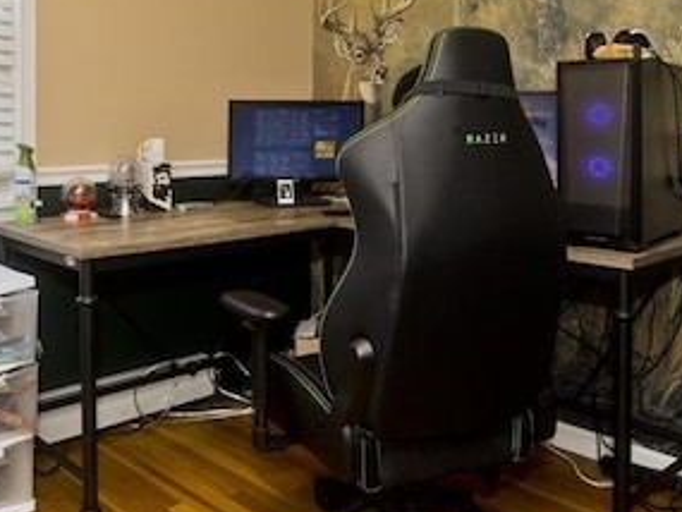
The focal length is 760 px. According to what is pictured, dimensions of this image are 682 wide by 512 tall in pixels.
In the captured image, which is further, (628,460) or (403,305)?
(628,460)

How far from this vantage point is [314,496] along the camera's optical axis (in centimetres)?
249

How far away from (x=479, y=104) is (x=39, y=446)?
1923 millimetres

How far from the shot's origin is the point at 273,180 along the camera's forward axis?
3041 millimetres

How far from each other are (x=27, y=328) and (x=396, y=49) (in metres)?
1.97

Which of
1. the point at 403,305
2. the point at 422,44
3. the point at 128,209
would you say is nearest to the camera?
the point at 403,305

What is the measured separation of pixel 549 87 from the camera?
9.42 feet

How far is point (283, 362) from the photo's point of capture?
194 centimetres

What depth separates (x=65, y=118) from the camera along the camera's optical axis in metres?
2.65

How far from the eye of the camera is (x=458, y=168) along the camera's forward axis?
1592 millimetres

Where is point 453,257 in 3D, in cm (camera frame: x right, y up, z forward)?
(22, 0, 159)

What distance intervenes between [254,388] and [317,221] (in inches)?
33.6

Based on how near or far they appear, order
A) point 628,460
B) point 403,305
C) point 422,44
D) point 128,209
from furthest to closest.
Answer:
point 422,44 > point 128,209 > point 628,460 > point 403,305

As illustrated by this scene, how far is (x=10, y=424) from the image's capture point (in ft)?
7.01

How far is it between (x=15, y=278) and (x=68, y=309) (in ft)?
2.04

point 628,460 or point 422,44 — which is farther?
point 422,44

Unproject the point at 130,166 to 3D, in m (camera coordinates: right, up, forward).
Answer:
(-0.80, 0.34, 2.78)

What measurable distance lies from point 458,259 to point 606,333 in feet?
4.75

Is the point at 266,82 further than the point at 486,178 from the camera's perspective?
Yes

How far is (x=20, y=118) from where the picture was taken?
251 cm

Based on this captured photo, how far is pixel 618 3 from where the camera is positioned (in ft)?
8.80

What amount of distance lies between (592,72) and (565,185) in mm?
315

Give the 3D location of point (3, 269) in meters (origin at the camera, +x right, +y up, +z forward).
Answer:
(-1.06, -0.04, 2.26)
